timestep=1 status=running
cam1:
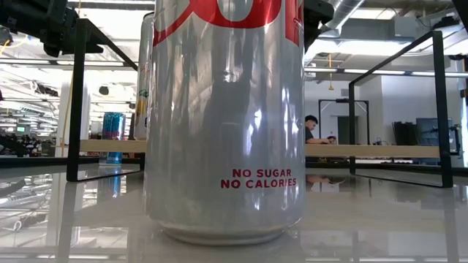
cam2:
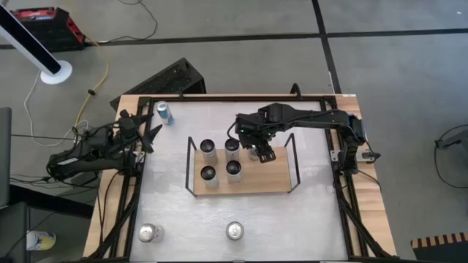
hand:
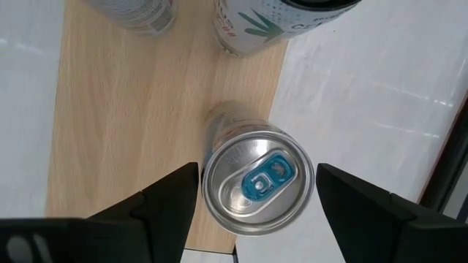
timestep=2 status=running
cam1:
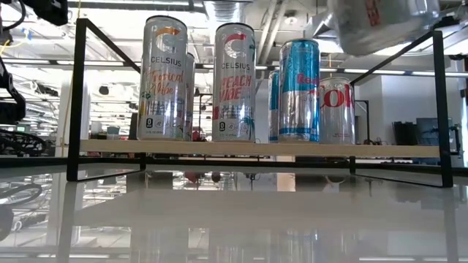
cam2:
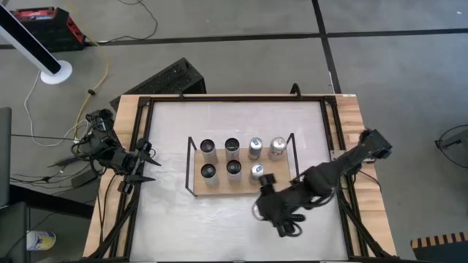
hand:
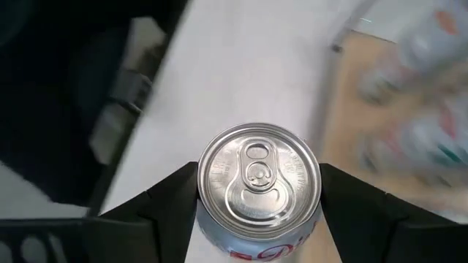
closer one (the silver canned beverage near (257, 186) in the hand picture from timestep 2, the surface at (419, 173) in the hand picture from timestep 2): The silver canned beverage near (257, 186) in the hand picture from timestep 2
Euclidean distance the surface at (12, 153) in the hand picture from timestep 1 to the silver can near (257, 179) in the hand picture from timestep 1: 29.3cm
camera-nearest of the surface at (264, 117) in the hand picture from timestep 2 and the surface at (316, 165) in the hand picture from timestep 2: The surface at (316, 165) in the hand picture from timestep 2
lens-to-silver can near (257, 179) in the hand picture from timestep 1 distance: 10.7cm
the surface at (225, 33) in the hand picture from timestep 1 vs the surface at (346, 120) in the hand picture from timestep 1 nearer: The surface at (225, 33) in the hand picture from timestep 1
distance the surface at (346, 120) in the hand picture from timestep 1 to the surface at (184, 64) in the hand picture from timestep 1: 21.4cm
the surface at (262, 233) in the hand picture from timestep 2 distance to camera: 8.9cm
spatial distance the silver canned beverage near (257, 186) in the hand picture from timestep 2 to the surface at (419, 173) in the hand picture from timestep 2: 19.4cm
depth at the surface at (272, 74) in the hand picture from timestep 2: 37.1cm
